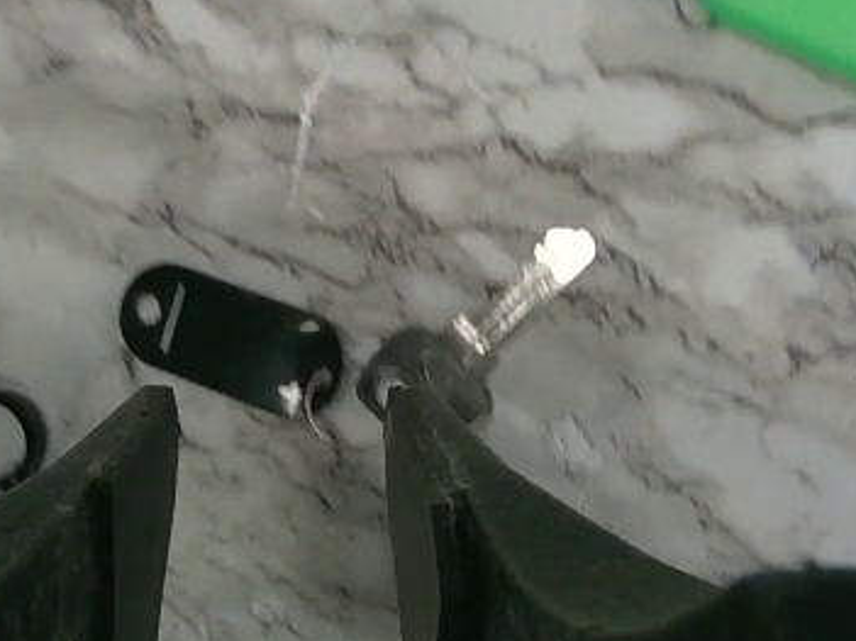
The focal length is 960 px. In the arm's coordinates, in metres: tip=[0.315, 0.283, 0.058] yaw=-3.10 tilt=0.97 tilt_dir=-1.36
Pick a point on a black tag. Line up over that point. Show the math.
Black tag: at (267, 354)
Spot straight below the gripper: (332, 393)
Offset right in the picture ≈ -0.014 m
Offset up in the picture ≈ 0.008 m
Picture right, in the arm's axes = (cos(yaw), sin(yaw)) = (cos(-3.10), sin(-3.10)) = (-0.999, -0.042)
Picture up, in the arm's axes = (-sin(yaw), cos(yaw)) = (0.042, -0.999)
Move = offset right · picture right + offset up · picture up = -0.014 · (-0.999, -0.042) + 0.008 · (0.042, -0.999) = (0.014, -0.007) m
New position = tip + move = (0.315, 0.283) + (0.014, -0.007) = (0.329, 0.276) m
Length of the move = √(0.014² + (-0.007)²) = 0.016 m
Lined up already (within 0.02 m)? 0.016 < 0.02, so yes
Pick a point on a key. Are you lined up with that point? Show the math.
Key: at (447, 361)
Spot straight below the gripper: (332, 393)
Offset right in the picture ≈ 0.021 m
Offset up in the picture ≈ 0.006 m
Picture right, in the arm's axes = (cos(yaw), sin(yaw)) = (cos(-3.10), sin(-3.10)) = (-0.999, -0.042)
Picture up, in the arm's axes = (-sin(yaw), cos(yaw)) = (0.042, -0.999)
Move = offset right · picture right + offset up · picture up = 0.021 · (-0.999, -0.042) + 0.006 · (0.042, -0.999) = (-0.021, -0.007) m
New position = tip + move = (0.315, 0.283) + (-0.021, -0.007) = (0.294, 0.276) m
Length of the move = √((-0.021)² + (-0.007)²) = 0.022 m
Lined up (within 0.02 m)? 0.022 ≥ 0.02, so no
